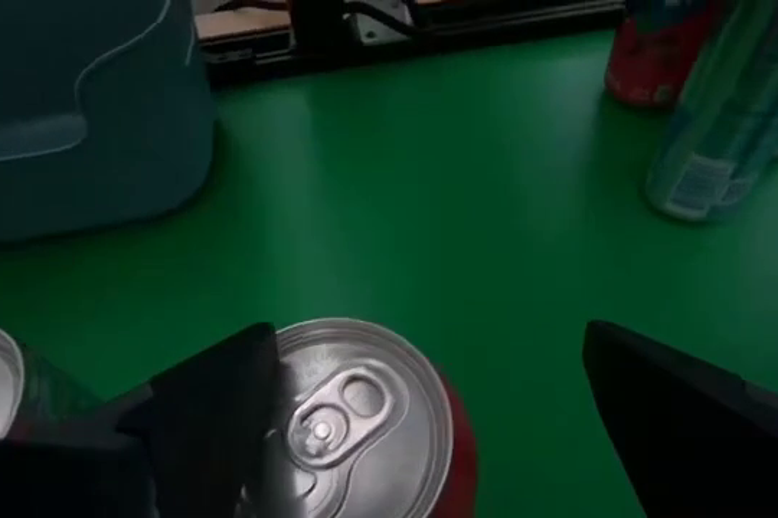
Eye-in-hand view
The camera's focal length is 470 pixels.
how far do the fingers have to go forward to get to the teal can at pixel (741, 102)
14.2 centimetres.
how far do the fingers have to go forward to get to the red can at pixel (664, 30)
24.5 centimetres.
Where is the teal can at pixel (741, 102) left-right relative to the gripper fingers, and how far?
Right: 16.5 centimetres.
Please tell me how far I should go up or down in the end effector's frame to center on the red can at pixel (664, 30).
Up: 9.1 centimetres.
Would you say the red can at pixel (664, 30) is left or right of the gripper?
Right.
